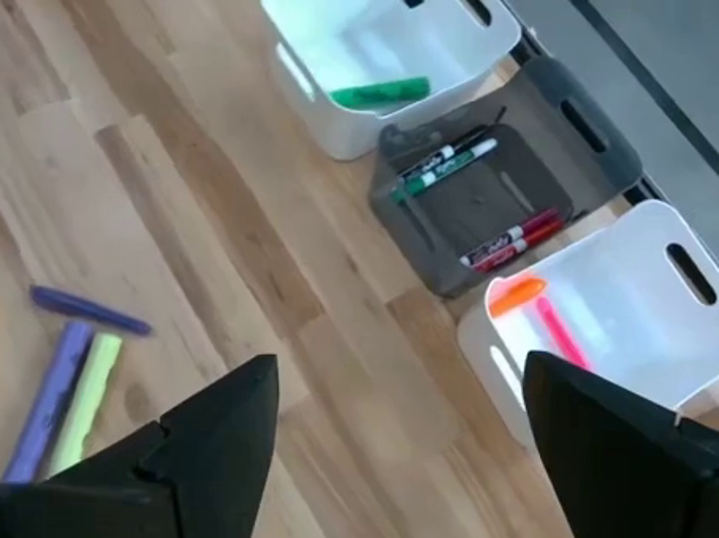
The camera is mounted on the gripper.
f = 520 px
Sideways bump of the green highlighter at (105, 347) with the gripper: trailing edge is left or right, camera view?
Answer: right
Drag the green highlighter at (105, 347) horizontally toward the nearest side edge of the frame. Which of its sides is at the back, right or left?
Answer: right
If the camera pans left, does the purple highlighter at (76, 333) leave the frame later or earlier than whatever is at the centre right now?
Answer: later
